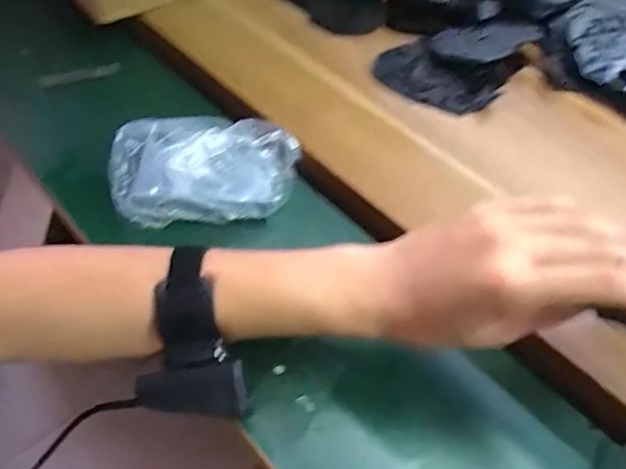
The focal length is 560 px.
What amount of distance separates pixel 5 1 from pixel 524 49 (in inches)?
28.47

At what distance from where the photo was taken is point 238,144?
424 millimetres

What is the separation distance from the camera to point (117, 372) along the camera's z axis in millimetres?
1014

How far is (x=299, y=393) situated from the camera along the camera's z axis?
369mm

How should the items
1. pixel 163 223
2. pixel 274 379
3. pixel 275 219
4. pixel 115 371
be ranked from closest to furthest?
pixel 274 379 < pixel 163 223 < pixel 275 219 < pixel 115 371

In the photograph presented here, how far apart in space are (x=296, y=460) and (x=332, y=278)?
114 millimetres

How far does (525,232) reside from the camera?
30.0 cm

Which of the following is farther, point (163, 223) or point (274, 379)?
point (163, 223)

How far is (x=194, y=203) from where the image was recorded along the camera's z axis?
1.399ft

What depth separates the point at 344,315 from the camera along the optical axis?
325 mm

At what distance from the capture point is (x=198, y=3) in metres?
0.576

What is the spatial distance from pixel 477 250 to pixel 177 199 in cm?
22.8

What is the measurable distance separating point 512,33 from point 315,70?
8.01 inches

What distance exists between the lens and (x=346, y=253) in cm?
34.2

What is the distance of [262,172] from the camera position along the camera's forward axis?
447 millimetres

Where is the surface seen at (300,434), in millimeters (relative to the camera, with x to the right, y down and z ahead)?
(-8, 124, 356)

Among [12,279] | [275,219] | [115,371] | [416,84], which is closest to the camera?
[12,279]

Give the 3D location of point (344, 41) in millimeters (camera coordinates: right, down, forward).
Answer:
(32, -200, 577)

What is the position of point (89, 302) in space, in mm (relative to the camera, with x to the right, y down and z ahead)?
(-136, 41, 336)

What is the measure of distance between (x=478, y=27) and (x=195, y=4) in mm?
294

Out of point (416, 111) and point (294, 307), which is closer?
point (294, 307)

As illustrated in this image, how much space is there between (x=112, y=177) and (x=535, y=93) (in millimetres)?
398
